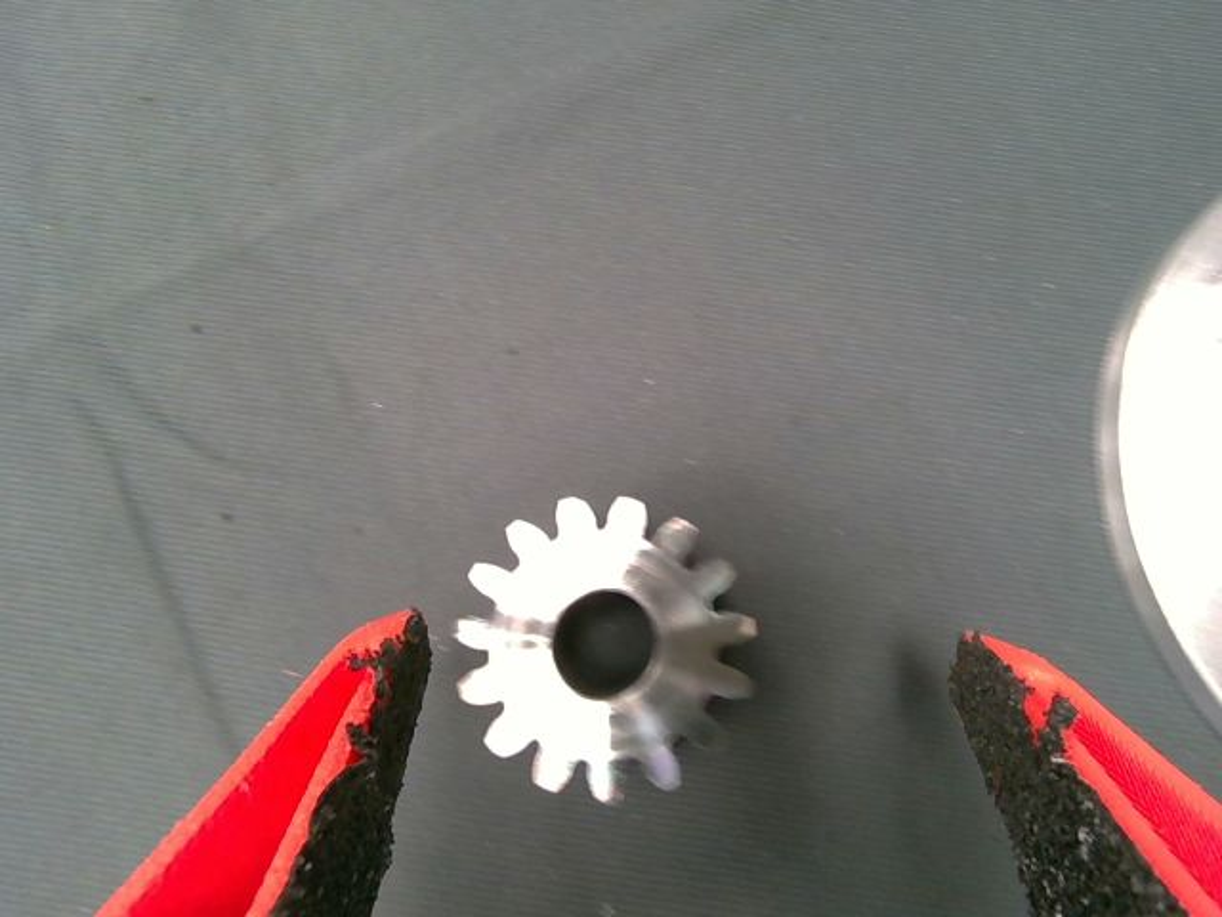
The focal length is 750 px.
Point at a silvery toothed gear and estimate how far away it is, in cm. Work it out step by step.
Location: (579, 574)
Opposite edges: (515, 754), (691, 526)
Apparent span = √((691 - 515)² + (754 - 526)²) = 288 px
True span ≈ 4.1 cm
Distance = focal length · true span / apparent span = 750 · 4.1 / 288 = 10.7 cm
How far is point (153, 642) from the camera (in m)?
0.124
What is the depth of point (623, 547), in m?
0.106
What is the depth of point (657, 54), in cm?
14.4
